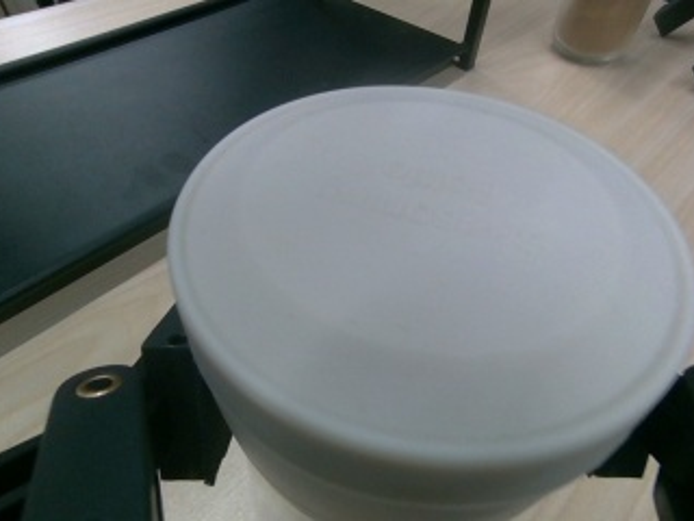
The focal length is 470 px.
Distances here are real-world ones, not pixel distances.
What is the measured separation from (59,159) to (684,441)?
0.281 m

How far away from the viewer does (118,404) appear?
0.073 meters

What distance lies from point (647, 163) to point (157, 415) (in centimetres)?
30.8

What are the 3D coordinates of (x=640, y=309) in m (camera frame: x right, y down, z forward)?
(0.043, 0.007, 0.070)

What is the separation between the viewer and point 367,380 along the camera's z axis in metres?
0.061

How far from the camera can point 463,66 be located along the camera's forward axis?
1.148 feet

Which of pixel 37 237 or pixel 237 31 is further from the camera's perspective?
pixel 237 31

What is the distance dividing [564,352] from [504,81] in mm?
326

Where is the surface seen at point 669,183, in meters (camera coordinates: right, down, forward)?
(0.187, -0.045, 0.274)

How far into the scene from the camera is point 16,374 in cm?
18.5

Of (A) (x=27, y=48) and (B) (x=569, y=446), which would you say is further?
(A) (x=27, y=48)

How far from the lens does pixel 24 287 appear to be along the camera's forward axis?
0.638 ft

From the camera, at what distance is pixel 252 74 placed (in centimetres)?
31.2

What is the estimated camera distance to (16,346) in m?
0.192

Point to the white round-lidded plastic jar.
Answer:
(430, 311)

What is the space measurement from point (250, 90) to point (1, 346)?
0.198 meters

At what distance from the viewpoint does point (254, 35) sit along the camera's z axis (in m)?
0.351

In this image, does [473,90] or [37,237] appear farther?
[473,90]
